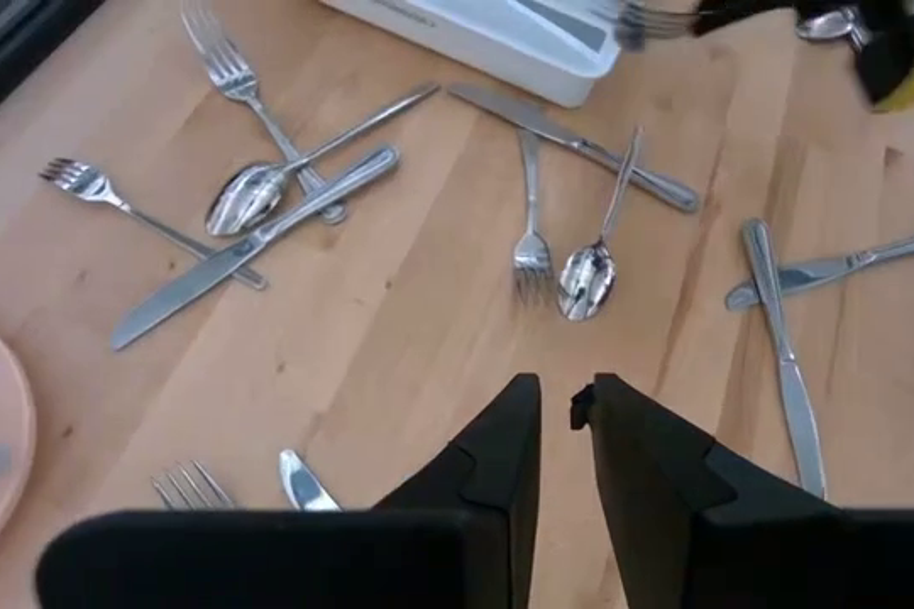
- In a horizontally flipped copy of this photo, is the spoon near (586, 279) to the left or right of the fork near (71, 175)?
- left
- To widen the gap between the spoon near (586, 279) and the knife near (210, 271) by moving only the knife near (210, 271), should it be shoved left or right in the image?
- left
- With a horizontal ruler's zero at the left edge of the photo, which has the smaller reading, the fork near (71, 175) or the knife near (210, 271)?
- the fork
